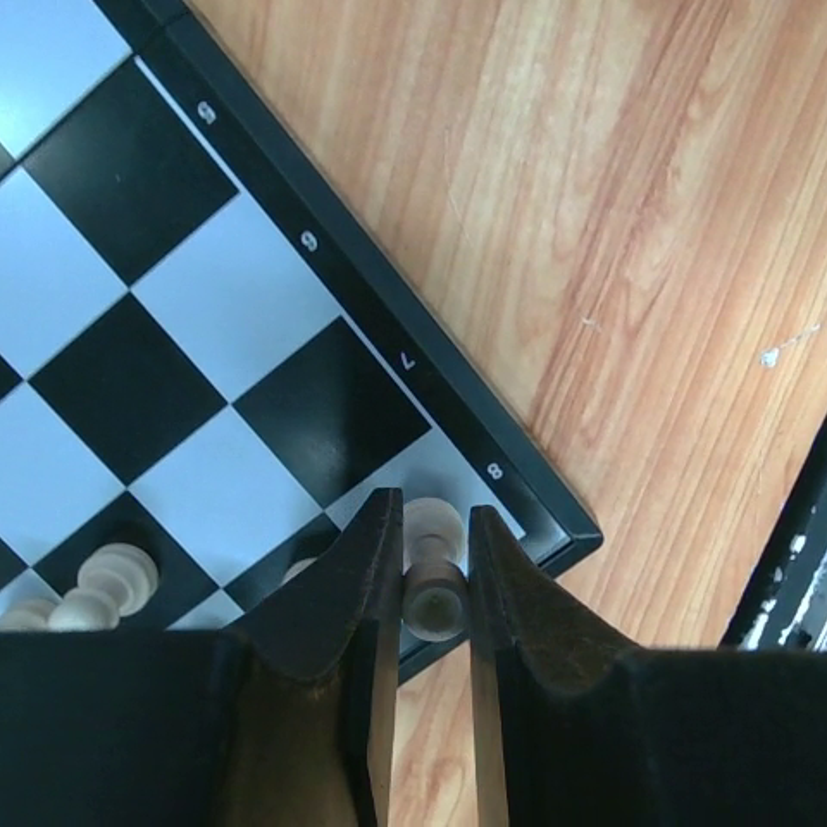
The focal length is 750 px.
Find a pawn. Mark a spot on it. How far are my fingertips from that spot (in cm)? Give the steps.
Where the fingertips would meet: at (436, 513), depth ≈ 14.9 cm
Pawn: at (114, 590), depth ≈ 16.0 cm
Ahead = object depth − fingertip depth = 16.0 − 14.9 = 1.1 cm
Right of the fingertips ≈ -7.0 cm
Down from the fingertips ≈ 1.8 cm
Total distance = √(ahead² + right² + down²) = √(1.1² + (-7.0)² + 1.8²) = 7.3 cm
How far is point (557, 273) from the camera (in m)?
0.170
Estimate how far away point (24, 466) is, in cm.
16.5
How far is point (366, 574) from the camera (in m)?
0.098
